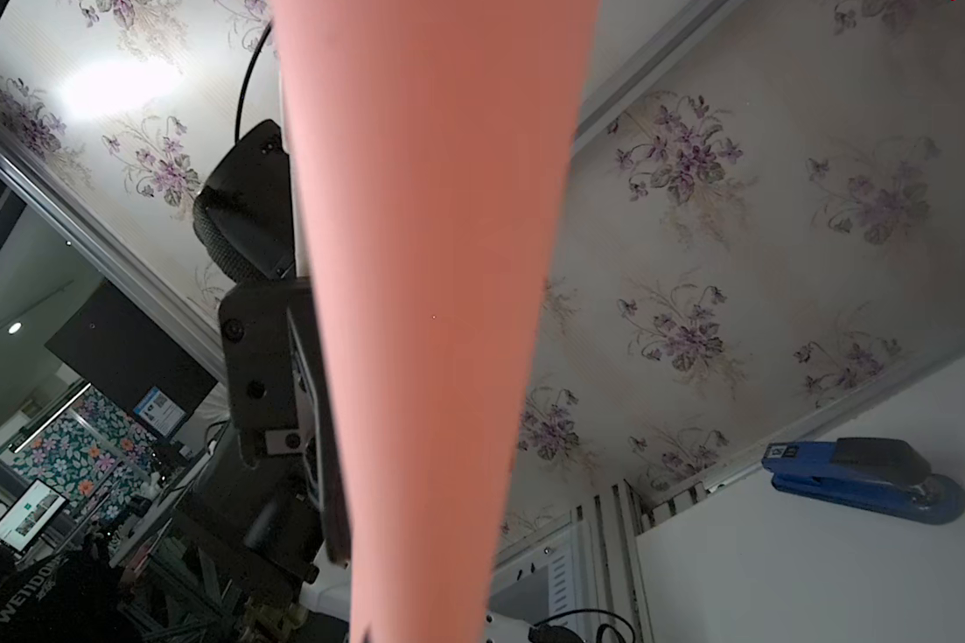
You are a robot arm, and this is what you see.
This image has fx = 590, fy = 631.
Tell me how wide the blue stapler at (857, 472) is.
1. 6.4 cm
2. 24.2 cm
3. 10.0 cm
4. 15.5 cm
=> 1.
